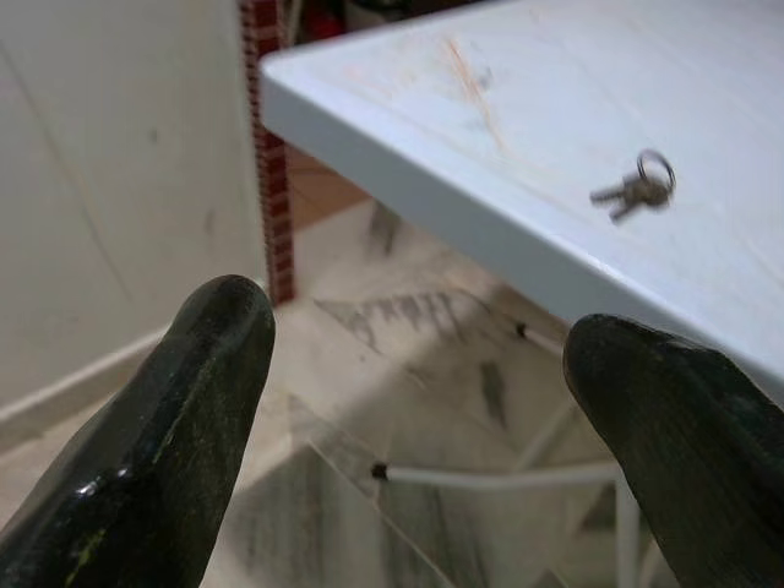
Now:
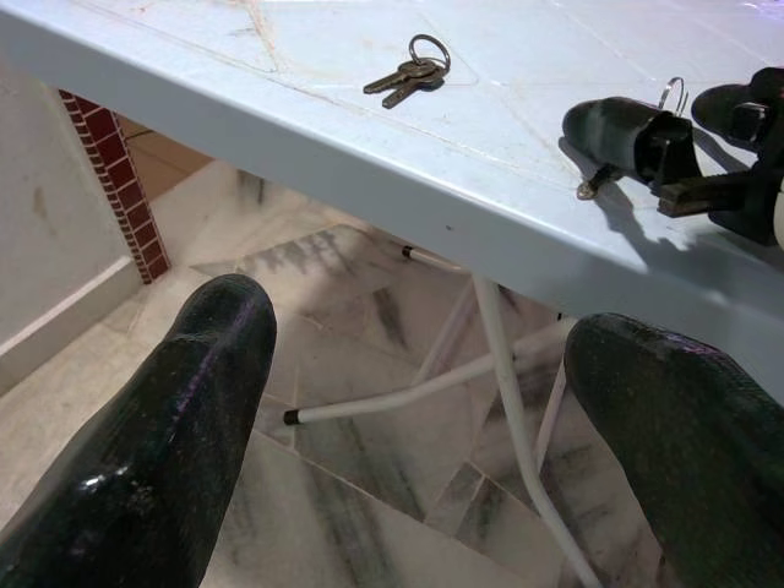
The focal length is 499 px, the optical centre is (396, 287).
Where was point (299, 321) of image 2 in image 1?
[403, 376]
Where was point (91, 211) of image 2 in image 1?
[246, 236]
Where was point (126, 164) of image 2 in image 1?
[284, 199]
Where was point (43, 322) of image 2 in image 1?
hidden
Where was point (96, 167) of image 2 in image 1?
[261, 198]
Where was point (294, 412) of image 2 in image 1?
[383, 466]
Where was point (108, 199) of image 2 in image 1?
[263, 227]
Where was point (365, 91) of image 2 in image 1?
[591, 197]
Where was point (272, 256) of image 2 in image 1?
[389, 307]
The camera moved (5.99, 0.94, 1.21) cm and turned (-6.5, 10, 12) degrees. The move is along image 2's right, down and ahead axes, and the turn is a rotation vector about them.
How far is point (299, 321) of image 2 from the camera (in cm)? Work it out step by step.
Same point in image 1: (403, 376)
Lens distortion: small
Corrected for the turn = (403, 376) rotated by (6.5, -10, -12) degrees = (329, 325)
Parallax in x = 329 - 299 = 30 px
Pixels from centre = 329 - 396 = -67 px
Depth = (focal length · move right - pixels from centre · move ahead) / parallax = (499 · 5.99 - (-67) · 1.21) / 30 = (2989.01 - (-81.07)) / 30 = 3070.08 / 30 = 102.3 cm
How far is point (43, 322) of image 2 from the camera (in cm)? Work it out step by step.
Same point in image 1: hidden, so can't triangulate
Depth ≈ 87.4 cm
